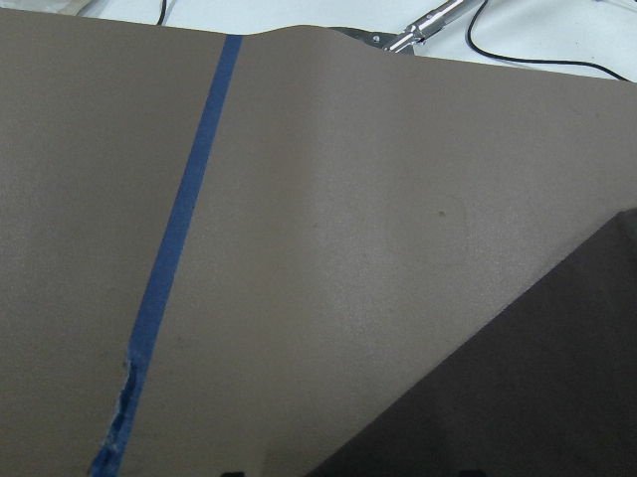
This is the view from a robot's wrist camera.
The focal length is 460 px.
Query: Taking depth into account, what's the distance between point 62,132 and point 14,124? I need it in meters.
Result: They're about 0.025 m apart.
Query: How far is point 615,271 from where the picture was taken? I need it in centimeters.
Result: Close to 21.3 cm.
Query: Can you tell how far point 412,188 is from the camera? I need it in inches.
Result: Close to 9.1 in.
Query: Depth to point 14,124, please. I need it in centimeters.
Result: Point 14,124 sits about 23.5 cm away.
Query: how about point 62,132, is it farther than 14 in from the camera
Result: No.
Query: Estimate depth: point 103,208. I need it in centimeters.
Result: Approximately 21.3 cm.
